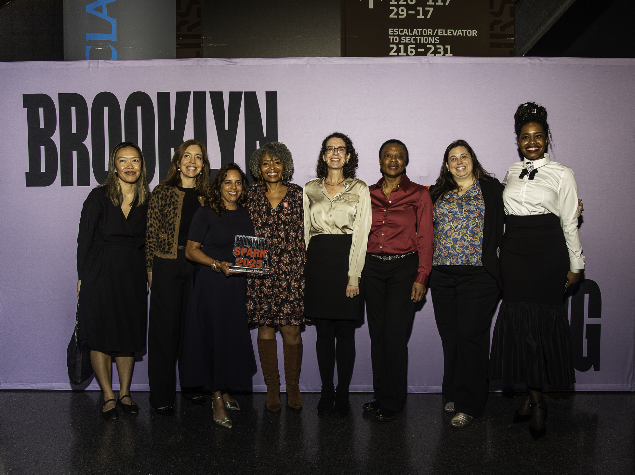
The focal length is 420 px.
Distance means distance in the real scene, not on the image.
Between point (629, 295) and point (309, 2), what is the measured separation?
435cm

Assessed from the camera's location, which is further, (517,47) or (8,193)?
(517,47)

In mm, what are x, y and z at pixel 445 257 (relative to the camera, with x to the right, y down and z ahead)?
(923, 141, 3016)

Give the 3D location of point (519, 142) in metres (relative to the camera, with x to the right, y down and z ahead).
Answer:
(1.48, -0.69, 3.06)

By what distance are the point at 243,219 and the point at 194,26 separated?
9.88ft

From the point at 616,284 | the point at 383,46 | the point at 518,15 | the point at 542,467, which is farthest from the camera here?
the point at 518,15

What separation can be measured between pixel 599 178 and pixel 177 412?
399cm

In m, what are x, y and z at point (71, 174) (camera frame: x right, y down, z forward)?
(-2.17, -0.56, 3.71)

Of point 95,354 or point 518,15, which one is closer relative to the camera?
point 95,354

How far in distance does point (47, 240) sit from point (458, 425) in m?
3.69

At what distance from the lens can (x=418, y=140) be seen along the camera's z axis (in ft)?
12.0

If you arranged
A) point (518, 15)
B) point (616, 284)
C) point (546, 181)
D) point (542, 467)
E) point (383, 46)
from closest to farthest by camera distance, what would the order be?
1. point (542, 467)
2. point (546, 181)
3. point (616, 284)
4. point (383, 46)
5. point (518, 15)

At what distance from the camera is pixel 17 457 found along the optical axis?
259cm

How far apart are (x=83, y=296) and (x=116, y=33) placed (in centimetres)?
239

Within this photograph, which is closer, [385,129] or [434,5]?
[385,129]

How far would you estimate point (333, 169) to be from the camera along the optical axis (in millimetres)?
3146

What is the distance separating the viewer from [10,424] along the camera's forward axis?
3051 millimetres

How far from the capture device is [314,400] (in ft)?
11.4

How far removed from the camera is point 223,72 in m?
3.67

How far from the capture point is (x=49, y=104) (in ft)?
12.1

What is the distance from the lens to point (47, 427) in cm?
300

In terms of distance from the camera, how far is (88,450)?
105 inches

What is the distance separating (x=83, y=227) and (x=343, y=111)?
7.43 feet
